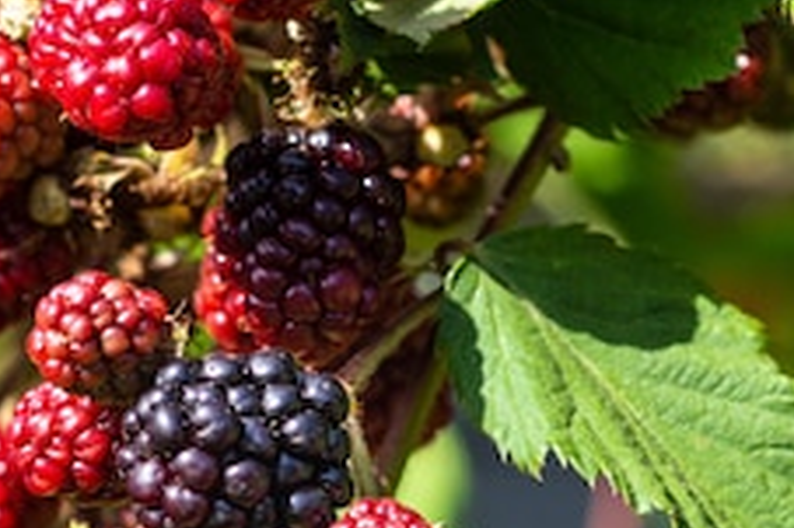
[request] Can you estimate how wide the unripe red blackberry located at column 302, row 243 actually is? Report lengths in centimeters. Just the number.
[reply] 1.7
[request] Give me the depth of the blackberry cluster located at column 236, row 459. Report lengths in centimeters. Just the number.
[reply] 31.9
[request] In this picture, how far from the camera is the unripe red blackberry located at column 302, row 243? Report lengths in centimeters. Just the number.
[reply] 33.0
